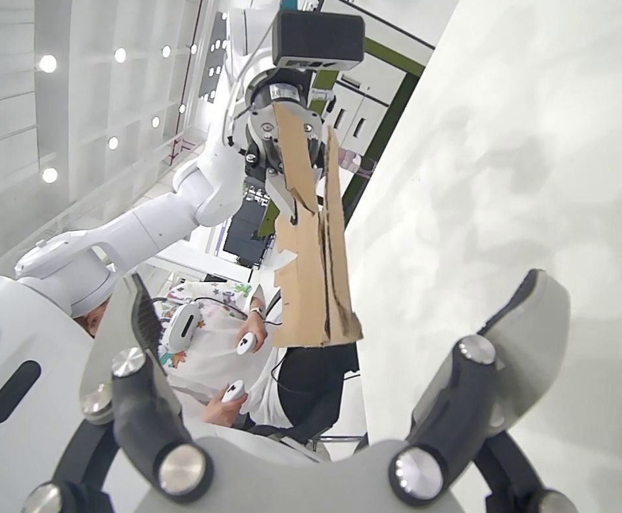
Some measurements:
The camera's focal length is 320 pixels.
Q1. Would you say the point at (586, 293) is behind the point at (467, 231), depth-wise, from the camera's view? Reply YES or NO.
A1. NO.

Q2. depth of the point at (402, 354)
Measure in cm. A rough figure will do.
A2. 38 cm, roughly.

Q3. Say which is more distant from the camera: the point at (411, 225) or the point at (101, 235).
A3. The farther one is the point at (101, 235).

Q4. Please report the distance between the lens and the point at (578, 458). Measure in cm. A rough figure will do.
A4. Somewhere near 16 cm.

